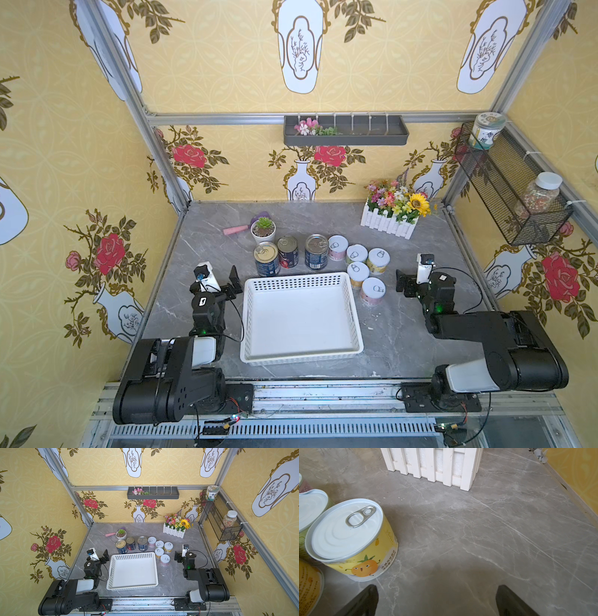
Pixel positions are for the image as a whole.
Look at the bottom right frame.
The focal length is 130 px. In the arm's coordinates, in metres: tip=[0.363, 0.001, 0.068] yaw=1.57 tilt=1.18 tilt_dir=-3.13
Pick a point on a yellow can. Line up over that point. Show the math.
Yellow can: pixel (351, 538)
Where the gripper would land: (436, 607)
Offset right in the picture ≈ -0.088 m
Offset up in the picture ≈ 0.048 m
Picture right, in the arm's axes = (cos(yaw), sin(yaw)) = (cos(1.57), sin(1.57)) = (0.001, 1.000)
Picture up, in the arm's axes = (-sin(yaw), cos(yaw)) = (-1.000, 0.001)
Move = offset right · picture right + offset up · picture up = -0.088 · (0.001, 1.000) + 0.048 · (-1.000, 0.001) = (-0.048, -0.088) m
New position = tip + move = (0.363, 0.001) + (-0.048, -0.088) = (0.315, -0.087) m
Distance to move = √((-0.048)² + (-0.088)²) = 0.100 m
Lined up to begin with (within 0.02 m)? 0.100 ≥ 0.02, so no
